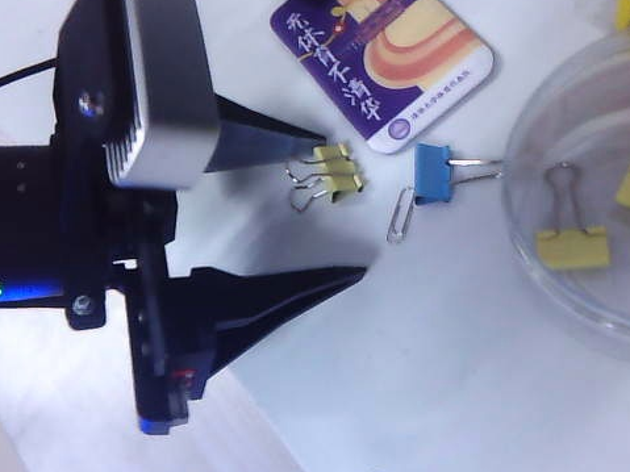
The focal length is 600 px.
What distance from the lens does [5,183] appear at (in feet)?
0.686

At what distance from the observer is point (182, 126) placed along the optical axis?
0.153 meters

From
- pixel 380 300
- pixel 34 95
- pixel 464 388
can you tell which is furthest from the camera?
pixel 34 95

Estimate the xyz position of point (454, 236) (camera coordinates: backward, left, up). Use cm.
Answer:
(-25.5, -6.0, 0.0)

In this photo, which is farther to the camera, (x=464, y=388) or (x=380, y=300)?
(x=380, y=300)

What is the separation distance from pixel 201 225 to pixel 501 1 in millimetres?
180

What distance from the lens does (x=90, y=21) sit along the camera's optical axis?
15.9cm

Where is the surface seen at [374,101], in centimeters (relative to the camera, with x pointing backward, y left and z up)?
(-28.5, -2.8, 6.4)

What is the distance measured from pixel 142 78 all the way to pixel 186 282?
0.086m

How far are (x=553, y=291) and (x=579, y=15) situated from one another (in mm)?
126

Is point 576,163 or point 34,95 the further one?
point 34,95

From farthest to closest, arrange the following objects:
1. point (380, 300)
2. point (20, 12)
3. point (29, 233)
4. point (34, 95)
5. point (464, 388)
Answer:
point (20, 12) → point (34, 95) → point (380, 300) → point (464, 388) → point (29, 233)

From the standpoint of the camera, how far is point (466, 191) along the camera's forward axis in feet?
0.850

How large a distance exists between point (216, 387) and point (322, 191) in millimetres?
136

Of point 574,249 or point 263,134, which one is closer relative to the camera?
point 574,249

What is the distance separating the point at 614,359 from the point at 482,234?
0.070m

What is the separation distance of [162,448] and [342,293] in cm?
15.9

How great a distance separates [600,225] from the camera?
23.2cm

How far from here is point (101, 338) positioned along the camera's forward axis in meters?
0.383

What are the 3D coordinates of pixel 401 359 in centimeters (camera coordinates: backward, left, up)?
(-24.8, -3.6, -5.2)

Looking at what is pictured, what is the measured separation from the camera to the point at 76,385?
0.380 metres

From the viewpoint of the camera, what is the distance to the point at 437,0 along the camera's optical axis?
0.289 meters

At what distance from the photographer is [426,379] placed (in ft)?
0.793
